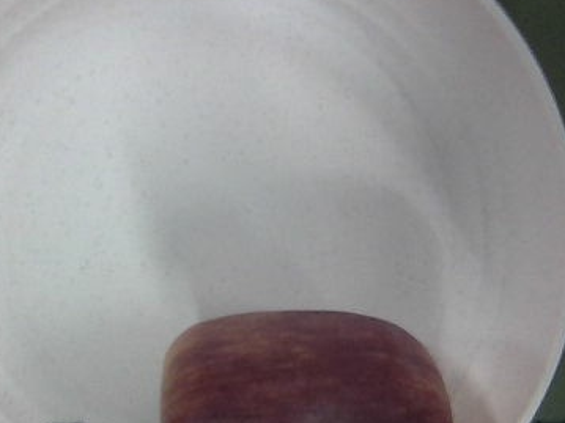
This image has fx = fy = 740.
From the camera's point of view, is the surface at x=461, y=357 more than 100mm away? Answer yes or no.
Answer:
Yes
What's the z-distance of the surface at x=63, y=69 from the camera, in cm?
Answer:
Maybe 20.4cm.
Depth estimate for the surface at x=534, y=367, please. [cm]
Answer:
Depth: 19.7cm.
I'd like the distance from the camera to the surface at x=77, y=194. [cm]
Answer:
Depth: 21.0cm.
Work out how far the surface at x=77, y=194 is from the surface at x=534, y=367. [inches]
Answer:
approx 5.3in
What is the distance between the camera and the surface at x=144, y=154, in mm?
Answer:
209mm, roughly.
